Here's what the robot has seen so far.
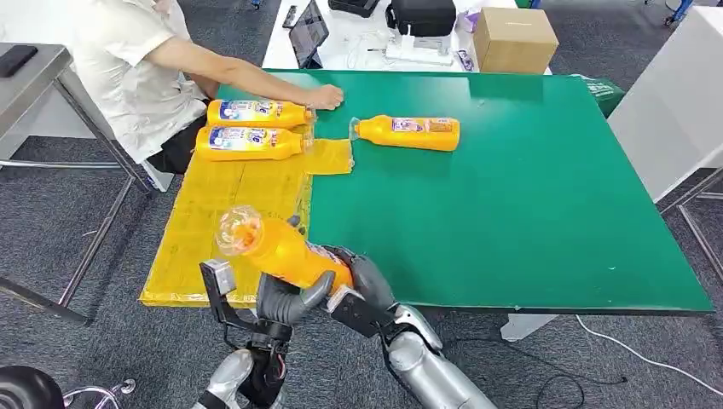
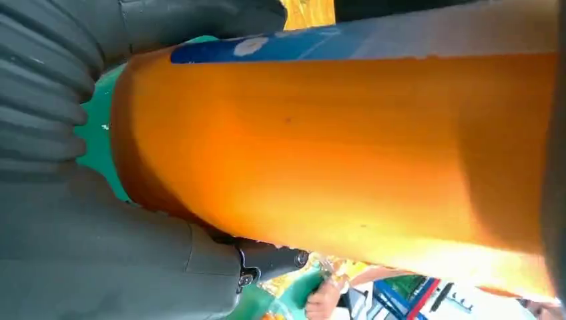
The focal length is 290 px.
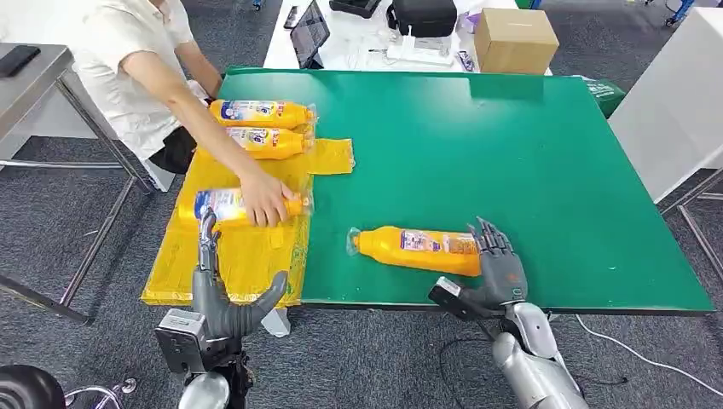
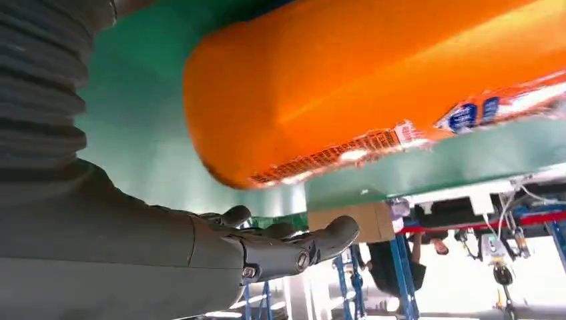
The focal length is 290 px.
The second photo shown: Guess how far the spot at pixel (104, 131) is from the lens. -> It's about 20.6 centimetres away.
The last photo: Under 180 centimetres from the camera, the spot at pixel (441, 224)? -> yep
